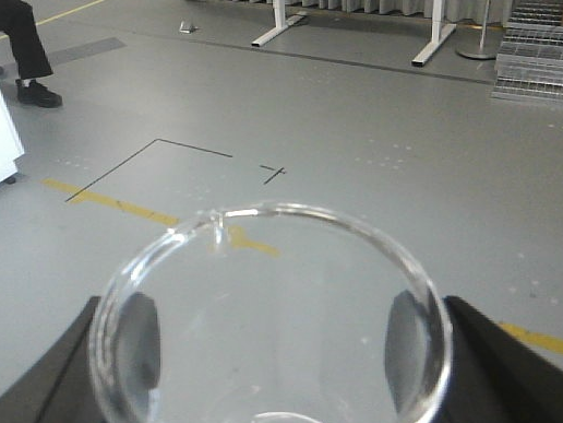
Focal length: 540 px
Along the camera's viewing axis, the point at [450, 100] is 256 cm out.
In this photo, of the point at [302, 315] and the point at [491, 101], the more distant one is the point at [491, 101].
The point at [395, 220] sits 185 cm from the camera.
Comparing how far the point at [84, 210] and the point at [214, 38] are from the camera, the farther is the point at [214, 38].
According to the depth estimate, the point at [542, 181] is 198 cm from the camera.
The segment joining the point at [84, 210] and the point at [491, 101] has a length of 186 cm.
